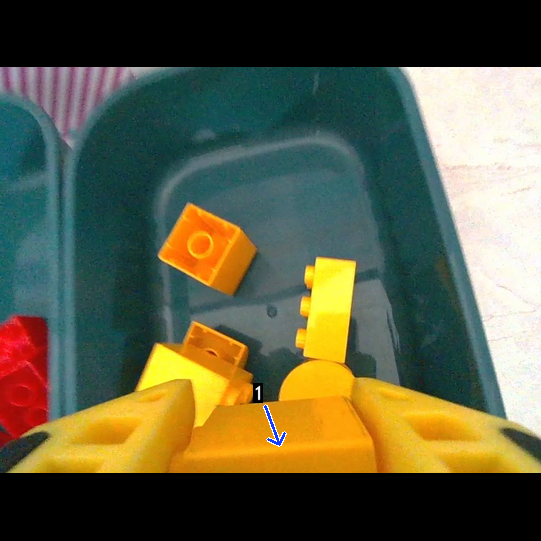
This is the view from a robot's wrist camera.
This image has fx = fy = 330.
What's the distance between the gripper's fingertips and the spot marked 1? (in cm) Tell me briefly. Roughly 2.3 cm.
